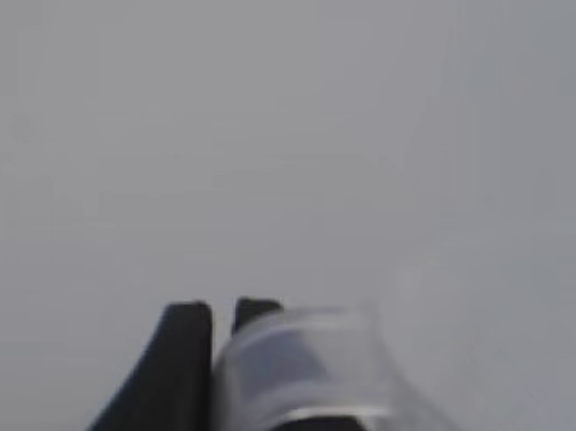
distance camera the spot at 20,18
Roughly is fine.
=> 335 mm
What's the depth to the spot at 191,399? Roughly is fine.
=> 94 mm
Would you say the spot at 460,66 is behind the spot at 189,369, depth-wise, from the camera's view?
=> Yep
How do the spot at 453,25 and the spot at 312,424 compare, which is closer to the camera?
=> The spot at 312,424
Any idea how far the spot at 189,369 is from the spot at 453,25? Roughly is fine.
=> 284 mm
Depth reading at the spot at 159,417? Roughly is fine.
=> 90 mm
